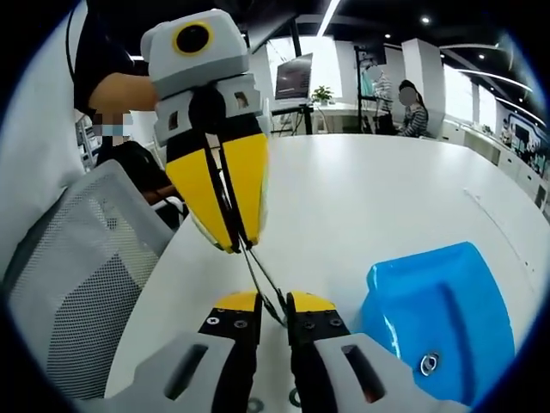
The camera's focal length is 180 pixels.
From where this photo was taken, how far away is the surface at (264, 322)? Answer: 13.3 cm.
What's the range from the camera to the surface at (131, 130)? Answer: 291.2 cm.
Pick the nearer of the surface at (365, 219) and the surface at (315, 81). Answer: The surface at (365, 219).
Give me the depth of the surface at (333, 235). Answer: 20.8 cm.
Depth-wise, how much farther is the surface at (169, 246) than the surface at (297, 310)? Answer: 14.3 cm.
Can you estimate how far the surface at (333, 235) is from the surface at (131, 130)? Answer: 476.5 cm.
